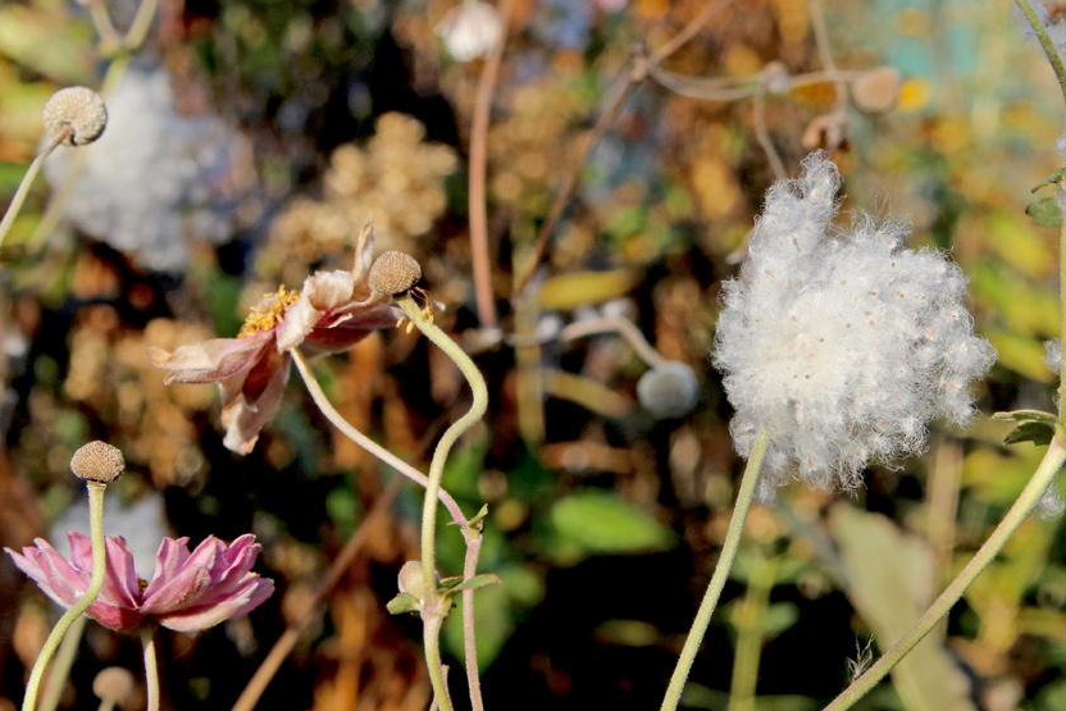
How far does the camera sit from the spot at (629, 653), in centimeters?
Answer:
55.8 cm or so.
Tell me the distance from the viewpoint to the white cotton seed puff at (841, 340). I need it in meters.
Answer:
Somewhere near 0.276 m.
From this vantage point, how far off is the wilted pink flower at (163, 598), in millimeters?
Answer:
Depth: 275 mm.
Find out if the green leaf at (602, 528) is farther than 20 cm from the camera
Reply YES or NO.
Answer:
YES
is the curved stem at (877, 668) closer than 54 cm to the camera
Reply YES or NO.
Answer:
YES
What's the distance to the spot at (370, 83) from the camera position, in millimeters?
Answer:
Roughly 584 mm from the viewpoint.
